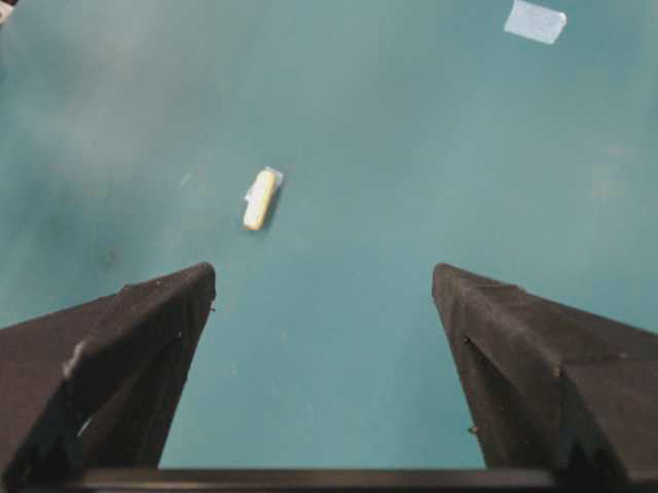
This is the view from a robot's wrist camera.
| distance from the rod at pixel (260, 198) to pixel (85, 167) | 0.08 metres |
| more distant of pixel (136, 418) / the rod at pixel (260, 198) | the rod at pixel (260, 198) |
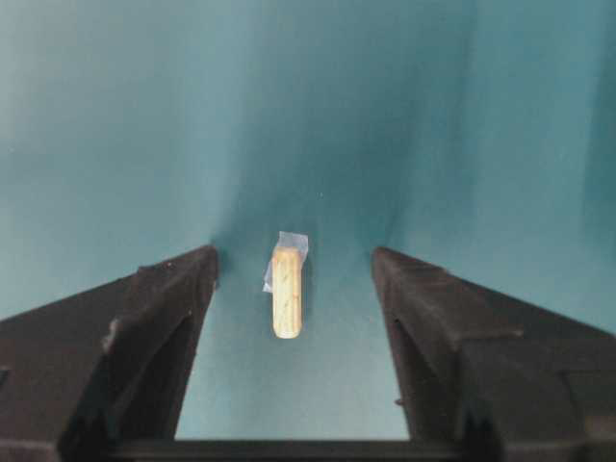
| distance from the blue tape square at pixel (292, 243) to pixel (210, 117) | 0.04 metres |
